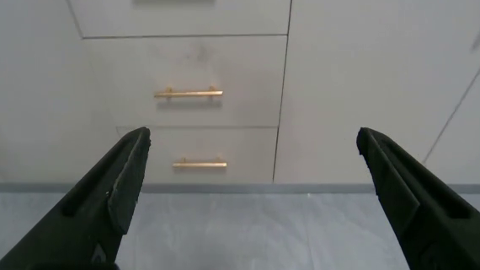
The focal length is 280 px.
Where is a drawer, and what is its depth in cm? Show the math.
Pixel: (123, 12)
Edge pixels: (75, 13), (288, 13)
Size in pixels = 288 - 75 = 213 px
Real size ≈ 39.4 cm
Distance = focal length * real size / size in pixels = 280 * 39.4 / 213 = 51.8 cm
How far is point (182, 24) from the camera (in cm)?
52.3
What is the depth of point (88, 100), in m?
0.647
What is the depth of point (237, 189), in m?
0.887
